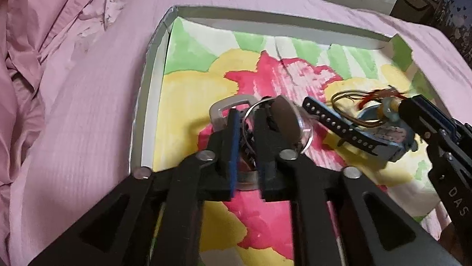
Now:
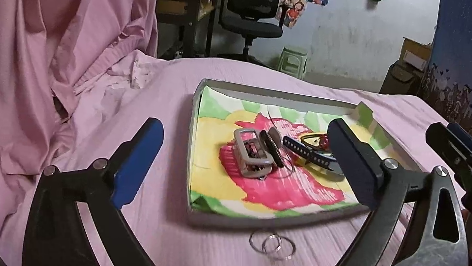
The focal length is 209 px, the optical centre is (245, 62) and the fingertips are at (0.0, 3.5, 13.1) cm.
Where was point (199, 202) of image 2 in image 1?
out of view
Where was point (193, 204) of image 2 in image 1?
out of view
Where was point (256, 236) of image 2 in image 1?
out of view
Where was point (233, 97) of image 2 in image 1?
[221, 29]
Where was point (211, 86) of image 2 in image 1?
[185, 16]
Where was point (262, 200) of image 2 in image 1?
[274, 239]
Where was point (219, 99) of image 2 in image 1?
[200, 35]
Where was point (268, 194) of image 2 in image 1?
[282, 220]
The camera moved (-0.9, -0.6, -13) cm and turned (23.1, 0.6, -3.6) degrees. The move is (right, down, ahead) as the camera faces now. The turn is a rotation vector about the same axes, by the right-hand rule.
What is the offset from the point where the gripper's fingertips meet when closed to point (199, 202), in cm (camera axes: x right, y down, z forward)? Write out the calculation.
In image 1: out of view, so can't triangulate
Depth by eye ≈ 12.8 cm
Right of the camera ≈ -3.4 cm
Down from the camera ≈ 10.5 cm
From the fingertips = (right, down, depth) - fingertips = (-3.4, 10.5, 12.8) - (0.0, 3.5, 13.1) = (-3.4, 7.0, -0.3) cm
Is that point where the fingertips would close? no
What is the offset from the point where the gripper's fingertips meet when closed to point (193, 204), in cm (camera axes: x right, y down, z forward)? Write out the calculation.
In image 1: out of view, so can't triangulate
Depth by eye ≈ 12.9 cm
Right of the camera ≈ -4.0 cm
Down from the camera ≈ 10.9 cm
From the fingertips = (right, down, depth) - fingertips = (-4.0, 10.9, 12.9) - (0.0, 3.5, 13.1) = (-4.0, 7.4, -0.2) cm
Is that point where the fingertips would close? no
